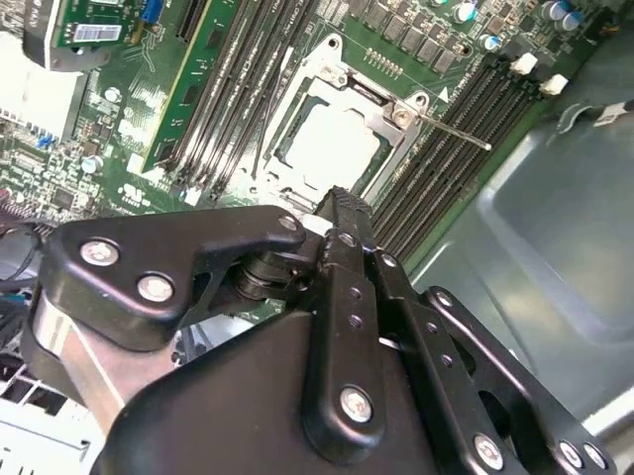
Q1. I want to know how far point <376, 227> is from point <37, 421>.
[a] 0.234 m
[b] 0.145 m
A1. [a]

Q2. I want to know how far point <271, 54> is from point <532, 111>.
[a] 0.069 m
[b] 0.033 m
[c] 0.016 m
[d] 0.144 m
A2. [d]

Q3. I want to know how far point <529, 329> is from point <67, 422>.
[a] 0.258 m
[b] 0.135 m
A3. [a]

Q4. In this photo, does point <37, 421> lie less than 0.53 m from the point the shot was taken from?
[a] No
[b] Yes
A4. [b]

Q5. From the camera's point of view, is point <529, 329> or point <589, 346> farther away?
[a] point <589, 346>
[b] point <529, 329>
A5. [b]

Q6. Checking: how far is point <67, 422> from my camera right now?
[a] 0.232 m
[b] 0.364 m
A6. [a]

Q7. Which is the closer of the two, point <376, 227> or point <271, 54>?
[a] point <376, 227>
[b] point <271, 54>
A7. [b]

